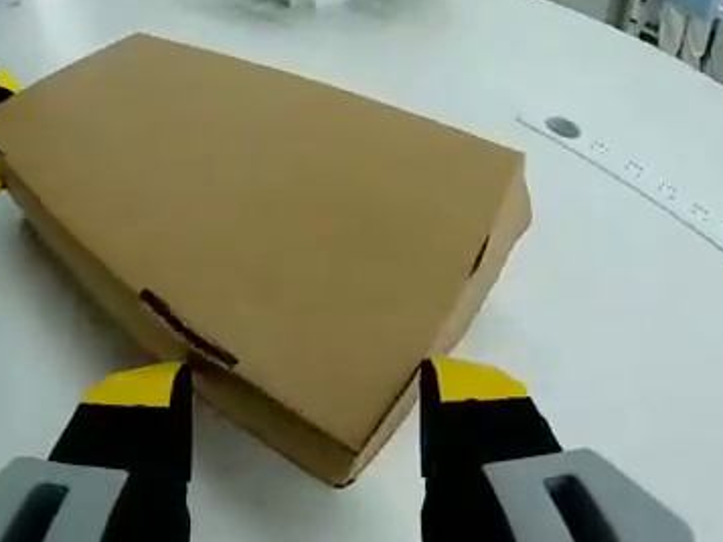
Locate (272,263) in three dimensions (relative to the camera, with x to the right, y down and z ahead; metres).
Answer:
(-0.027, -0.002, 0.129)

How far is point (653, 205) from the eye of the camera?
31.7 centimetres

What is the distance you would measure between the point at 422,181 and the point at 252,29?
0.481m

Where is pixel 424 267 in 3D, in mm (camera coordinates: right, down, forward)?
(20, -1, 134)

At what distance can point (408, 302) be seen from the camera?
0.125 m

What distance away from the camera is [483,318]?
0.787ft

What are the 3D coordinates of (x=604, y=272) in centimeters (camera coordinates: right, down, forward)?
(17.1, 0.9, 26.6)

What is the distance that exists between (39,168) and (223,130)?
9.0 cm

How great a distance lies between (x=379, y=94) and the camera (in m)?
0.397

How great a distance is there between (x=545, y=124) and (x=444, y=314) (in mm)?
343

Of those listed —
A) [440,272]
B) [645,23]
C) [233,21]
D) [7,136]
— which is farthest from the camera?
[645,23]

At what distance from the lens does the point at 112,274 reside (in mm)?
123

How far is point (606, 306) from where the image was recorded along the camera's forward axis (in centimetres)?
24.9

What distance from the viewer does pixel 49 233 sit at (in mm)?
154

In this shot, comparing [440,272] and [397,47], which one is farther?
[397,47]

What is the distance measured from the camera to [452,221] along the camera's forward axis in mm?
148

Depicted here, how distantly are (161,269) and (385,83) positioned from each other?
1.179ft

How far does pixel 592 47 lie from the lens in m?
0.572

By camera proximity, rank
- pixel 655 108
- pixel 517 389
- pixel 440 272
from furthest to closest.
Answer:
pixel 655 108
pixel 440 272
pixel 517 389

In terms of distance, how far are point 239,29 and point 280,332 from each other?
53.6cm

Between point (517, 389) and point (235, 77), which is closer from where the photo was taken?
point (517, 389)

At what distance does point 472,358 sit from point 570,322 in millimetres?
71

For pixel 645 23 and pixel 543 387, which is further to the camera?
pixel 645 23
